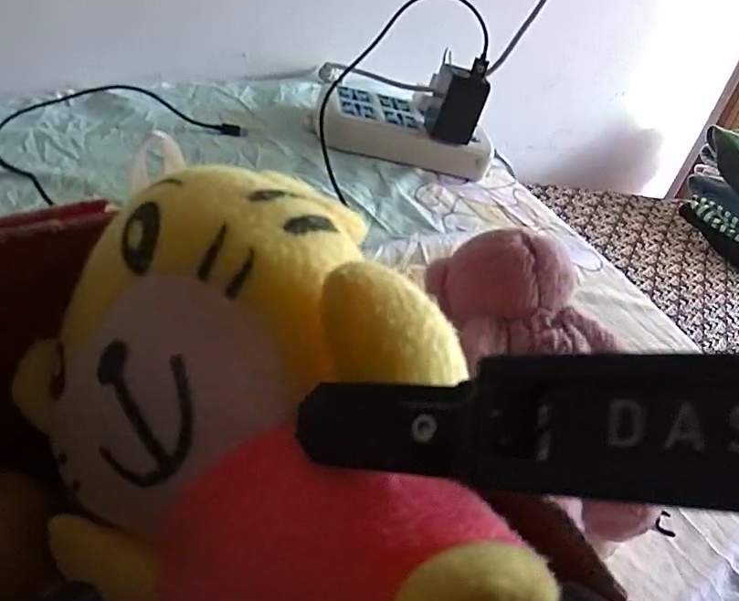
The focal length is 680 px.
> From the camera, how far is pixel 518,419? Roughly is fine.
84 mm
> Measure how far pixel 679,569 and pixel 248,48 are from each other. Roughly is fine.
602 mm
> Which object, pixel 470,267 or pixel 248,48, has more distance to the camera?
pixel 248,48
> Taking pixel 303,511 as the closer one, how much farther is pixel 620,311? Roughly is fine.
408 mm
